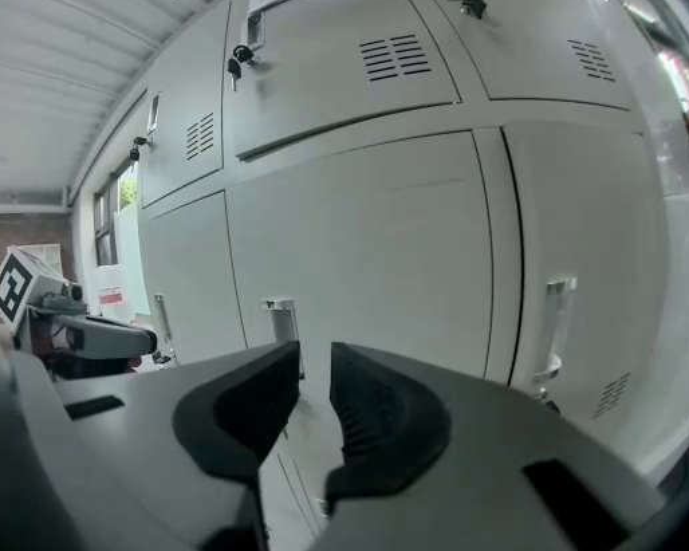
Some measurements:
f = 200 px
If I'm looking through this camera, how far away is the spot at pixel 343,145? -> 0.18 meters.
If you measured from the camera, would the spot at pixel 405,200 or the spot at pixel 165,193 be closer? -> The spot at pixel 405,200.
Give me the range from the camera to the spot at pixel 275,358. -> 0.09 meters.
